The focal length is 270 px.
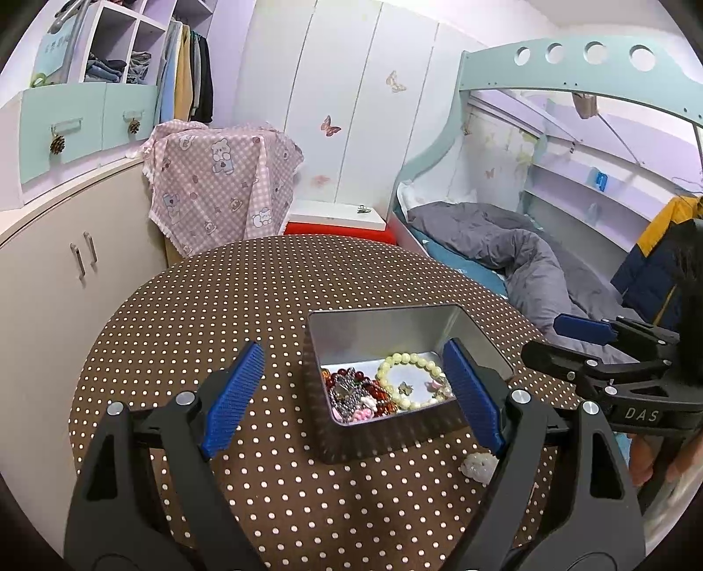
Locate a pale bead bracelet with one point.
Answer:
(408,364)

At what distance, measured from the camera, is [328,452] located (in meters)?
0.141

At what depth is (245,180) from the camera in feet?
2.854

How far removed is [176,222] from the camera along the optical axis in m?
0.892

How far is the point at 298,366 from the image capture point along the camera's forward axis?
22.6 cm

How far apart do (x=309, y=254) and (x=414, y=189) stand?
4.876ft

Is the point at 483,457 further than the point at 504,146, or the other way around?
the point at 504,146

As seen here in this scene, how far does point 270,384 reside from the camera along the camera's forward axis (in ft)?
0.662

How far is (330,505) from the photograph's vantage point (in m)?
0.125

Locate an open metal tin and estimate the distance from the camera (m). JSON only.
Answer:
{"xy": [439, 321], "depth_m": 0.237}

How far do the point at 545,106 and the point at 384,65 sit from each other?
1.378m

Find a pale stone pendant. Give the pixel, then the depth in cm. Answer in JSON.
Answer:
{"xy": [479, 468], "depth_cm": 15.0}

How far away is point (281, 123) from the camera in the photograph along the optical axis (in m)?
1.396

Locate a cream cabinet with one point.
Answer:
(53, 272)

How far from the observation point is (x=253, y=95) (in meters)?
1.263

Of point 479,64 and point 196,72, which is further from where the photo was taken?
point 479,64

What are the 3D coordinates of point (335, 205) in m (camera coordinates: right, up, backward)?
(-0.108, 0.423, -1.681)

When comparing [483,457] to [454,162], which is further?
[454,162]

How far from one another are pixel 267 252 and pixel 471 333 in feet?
0.963

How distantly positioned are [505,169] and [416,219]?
3.307ft

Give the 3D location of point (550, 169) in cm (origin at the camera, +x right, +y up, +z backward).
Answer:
(150.0, 78.4, -155.5)
